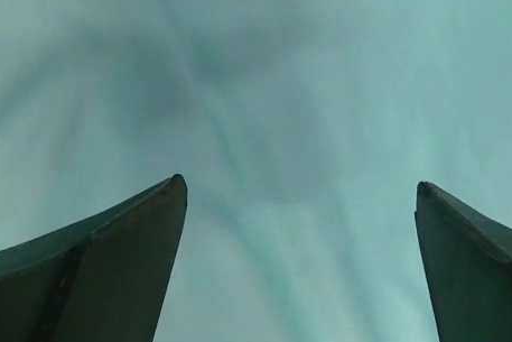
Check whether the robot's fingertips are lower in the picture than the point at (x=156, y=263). No.
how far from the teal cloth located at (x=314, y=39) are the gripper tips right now 4.6 in.
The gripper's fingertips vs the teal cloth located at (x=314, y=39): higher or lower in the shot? Lower.
